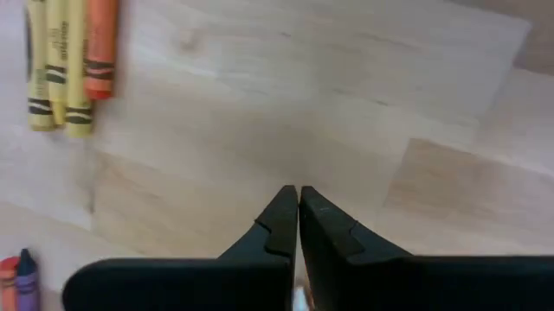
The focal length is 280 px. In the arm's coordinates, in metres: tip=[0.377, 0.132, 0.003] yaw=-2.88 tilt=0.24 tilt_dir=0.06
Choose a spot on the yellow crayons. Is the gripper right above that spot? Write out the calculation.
Yellow crayons: pixel (54, 69)
Going straight down, the gripper lands at: (304, 196)
Gap right in the picture: about -0.099 m
Gap up in the picture: about 0.050 m
Picture right, in the arm's axes = (cos(yaw), sin(yaw)) = (cos(-2.88), sin(-2.88)) = (-0.966, -0.259)
Picture up, in the arm's axes = (-sin(yaw), cos(yaw)) = (0.259, -0.966)
Move = gap right * picture right + gap up * picture up = -0.099 * (-0.966, -0.259) + 0.050 * (0.259, -0.966) = (0.109, -0.023) m
Target = tip + move = (0.377, 0.132) + (0.109, -0.023) = (0.486, 0.109) m
Length of the move = sqrt(0.109^2 + (-0.023)^2) = 0.111 m
Lined up (within 0.02 m)? 0.111 >= 0.02, so no
